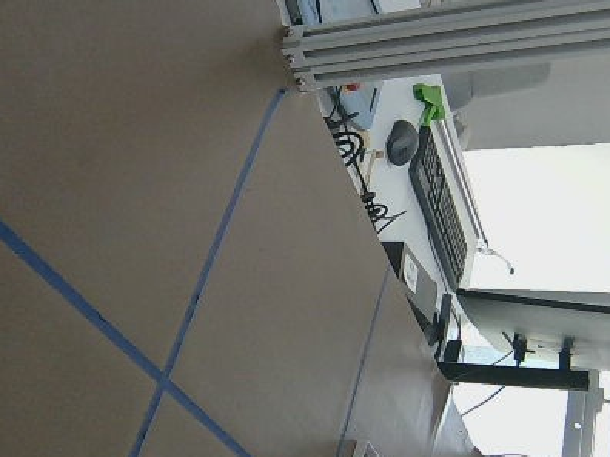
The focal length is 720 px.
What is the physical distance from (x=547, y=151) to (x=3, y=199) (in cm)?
239.4

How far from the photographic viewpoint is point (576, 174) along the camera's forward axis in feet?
8.780

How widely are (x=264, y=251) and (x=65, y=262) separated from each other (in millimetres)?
283

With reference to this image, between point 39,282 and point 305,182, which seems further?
point 305,182

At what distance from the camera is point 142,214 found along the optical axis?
56.2 centimetres

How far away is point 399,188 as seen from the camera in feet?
4.735

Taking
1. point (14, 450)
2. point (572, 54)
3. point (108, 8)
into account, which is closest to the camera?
point (14, 450)

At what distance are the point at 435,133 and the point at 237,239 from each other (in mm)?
1037

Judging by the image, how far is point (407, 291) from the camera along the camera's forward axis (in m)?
1.275

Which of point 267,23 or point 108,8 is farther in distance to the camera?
point 267,23

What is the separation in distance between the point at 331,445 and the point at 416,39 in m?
0.495

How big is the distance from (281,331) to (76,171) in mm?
345

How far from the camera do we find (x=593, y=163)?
259.1cm

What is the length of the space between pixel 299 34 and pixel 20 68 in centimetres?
36.6

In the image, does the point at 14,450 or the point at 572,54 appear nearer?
the point at 14,450

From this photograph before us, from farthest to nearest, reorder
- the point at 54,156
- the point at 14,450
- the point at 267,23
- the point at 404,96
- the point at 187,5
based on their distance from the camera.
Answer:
the point at 404,96 > the point at 267,23 > the point at 187,5 > the point at 54,156 > the point at 14,450

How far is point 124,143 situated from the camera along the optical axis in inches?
21.39

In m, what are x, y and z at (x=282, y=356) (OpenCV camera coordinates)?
(-0.024, 0.140, 0.778)

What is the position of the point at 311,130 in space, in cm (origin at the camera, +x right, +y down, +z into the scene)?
(0.7, -11.3, 84.1)

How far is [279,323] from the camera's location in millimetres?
771

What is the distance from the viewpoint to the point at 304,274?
0.826m

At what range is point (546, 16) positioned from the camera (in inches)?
25.75

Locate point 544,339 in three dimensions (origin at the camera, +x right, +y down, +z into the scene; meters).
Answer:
(0.457, 0.214, 1.414)
